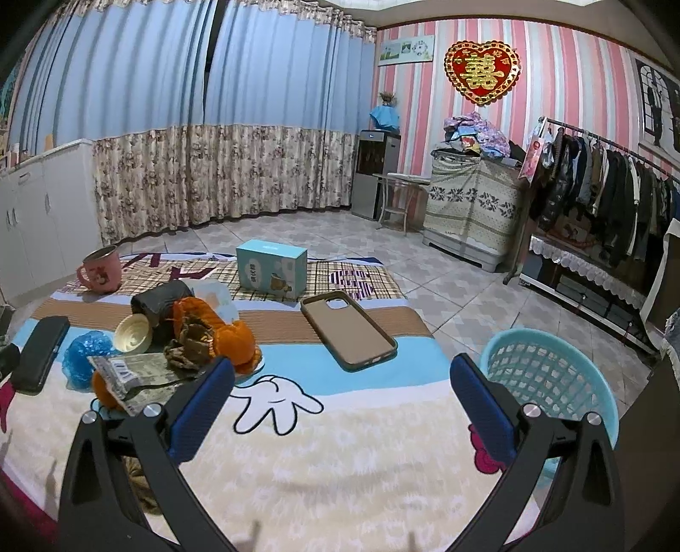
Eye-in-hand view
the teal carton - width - 8 centimetres
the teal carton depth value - 39 centimetres
